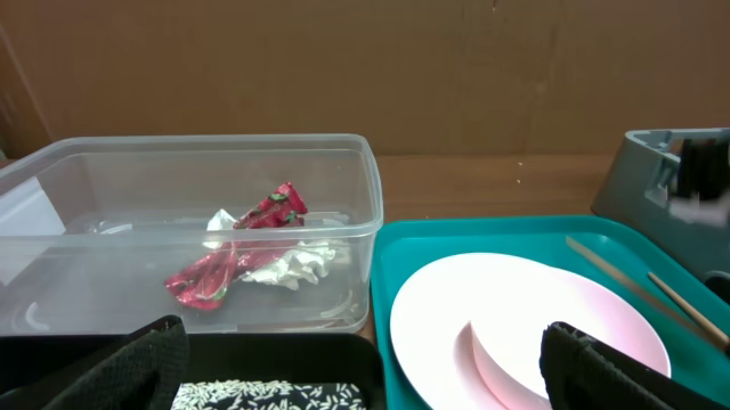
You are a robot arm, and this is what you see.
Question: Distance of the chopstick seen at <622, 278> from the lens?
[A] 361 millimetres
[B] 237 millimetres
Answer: [A]

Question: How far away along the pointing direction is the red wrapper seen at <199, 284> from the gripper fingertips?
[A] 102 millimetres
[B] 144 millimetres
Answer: [B]

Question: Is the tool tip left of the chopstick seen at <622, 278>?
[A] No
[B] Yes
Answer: [B]

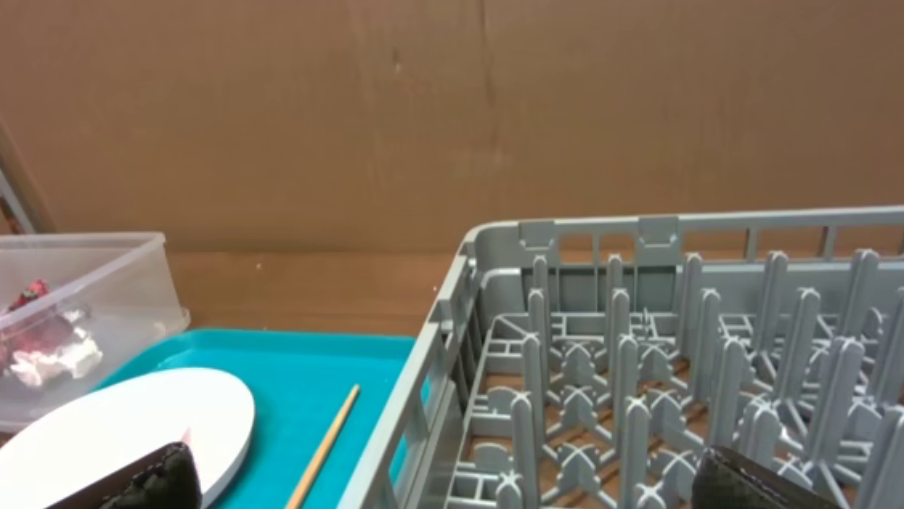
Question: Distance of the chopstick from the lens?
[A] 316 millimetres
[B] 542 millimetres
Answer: [A]

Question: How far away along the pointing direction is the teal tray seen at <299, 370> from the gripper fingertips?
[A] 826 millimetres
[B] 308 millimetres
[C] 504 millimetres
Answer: [B]

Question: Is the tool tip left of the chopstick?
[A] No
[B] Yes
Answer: [A]

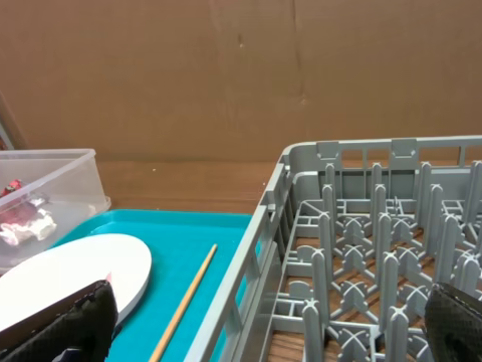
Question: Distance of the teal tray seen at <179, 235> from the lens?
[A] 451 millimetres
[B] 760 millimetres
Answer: [A]

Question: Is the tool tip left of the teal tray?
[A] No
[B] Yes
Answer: [A]

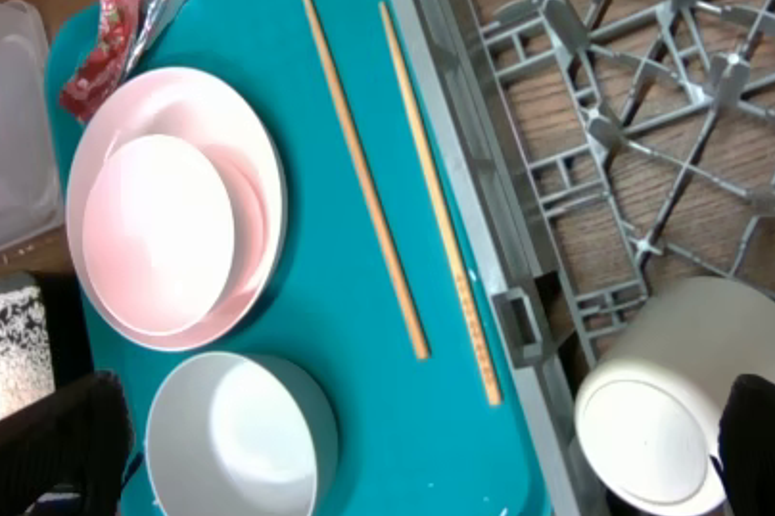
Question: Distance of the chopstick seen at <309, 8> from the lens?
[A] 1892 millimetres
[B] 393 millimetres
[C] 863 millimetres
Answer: [B]

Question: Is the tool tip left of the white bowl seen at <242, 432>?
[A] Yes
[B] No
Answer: [B]

